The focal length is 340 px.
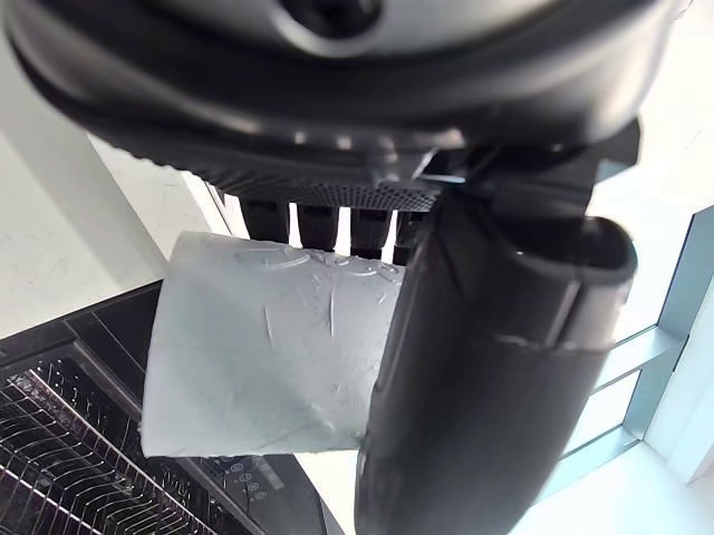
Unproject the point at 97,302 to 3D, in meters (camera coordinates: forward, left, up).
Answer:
(0.302, 0.245, -0.020)

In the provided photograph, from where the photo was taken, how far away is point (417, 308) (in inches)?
2.52

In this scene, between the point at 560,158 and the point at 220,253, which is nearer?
the point at 560,158

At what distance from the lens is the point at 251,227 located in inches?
4.61

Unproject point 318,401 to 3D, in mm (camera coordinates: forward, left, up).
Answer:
(101, 16, -36)

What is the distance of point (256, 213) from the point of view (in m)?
0.111

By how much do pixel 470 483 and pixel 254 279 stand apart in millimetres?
77

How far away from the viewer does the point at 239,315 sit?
10.0cm

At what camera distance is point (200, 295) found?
0.098 m

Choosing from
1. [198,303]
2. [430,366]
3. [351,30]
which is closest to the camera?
[351,30]

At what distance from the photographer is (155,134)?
5.2 centimetres

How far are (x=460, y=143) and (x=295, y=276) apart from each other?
0.067m

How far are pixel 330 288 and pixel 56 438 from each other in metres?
0.520

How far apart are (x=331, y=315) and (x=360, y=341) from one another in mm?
12

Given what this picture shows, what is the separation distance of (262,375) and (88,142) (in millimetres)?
233

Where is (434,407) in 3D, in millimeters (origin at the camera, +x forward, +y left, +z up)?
(63, -12, -24)

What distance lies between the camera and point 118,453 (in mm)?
456

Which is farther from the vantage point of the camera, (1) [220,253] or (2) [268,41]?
(1) [220,253]

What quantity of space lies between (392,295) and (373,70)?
7.3 cm

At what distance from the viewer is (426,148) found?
0.054 meters

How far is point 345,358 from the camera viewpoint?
103 millimetres

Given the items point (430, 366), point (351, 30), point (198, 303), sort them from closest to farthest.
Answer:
point (351, 30) < point (430, 366) < point (198, 303)
